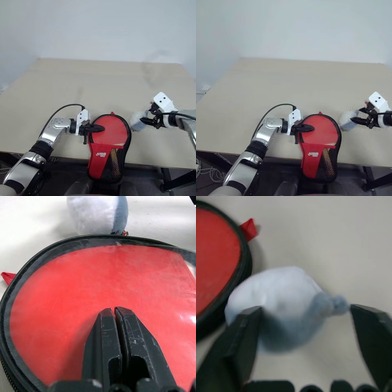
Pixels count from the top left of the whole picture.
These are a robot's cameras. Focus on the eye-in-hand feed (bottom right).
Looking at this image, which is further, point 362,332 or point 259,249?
point 259,249

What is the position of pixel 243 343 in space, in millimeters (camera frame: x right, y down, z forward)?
(-21, 21, 66)

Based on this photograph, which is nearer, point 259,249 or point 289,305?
point 289,305

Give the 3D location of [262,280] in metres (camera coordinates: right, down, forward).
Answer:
(-0.023, -0.010, 0.115)

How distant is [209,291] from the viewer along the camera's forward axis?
0.163 m

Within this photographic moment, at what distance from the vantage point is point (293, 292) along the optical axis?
10.5cm

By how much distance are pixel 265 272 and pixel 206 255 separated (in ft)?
0.330

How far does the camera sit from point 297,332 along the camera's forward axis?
10.3cm

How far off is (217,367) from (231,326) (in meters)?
0.020

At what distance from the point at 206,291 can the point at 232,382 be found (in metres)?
0.125

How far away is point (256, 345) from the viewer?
86 millimetres

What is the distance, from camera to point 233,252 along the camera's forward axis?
18.4cm

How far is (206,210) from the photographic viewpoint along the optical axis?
20.1 centimetres

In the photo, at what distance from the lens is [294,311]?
0.335 ft

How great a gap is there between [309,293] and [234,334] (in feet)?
0.189

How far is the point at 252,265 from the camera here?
198 millimetres

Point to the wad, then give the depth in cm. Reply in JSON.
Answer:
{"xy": [282, 302], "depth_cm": 10.2}
